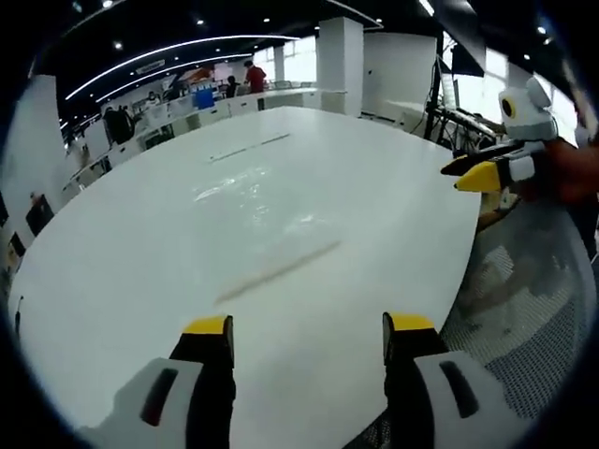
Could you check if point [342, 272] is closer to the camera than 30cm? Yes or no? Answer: Yes.
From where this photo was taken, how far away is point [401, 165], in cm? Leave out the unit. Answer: 44.3
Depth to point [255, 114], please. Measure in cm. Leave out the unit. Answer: 97.4
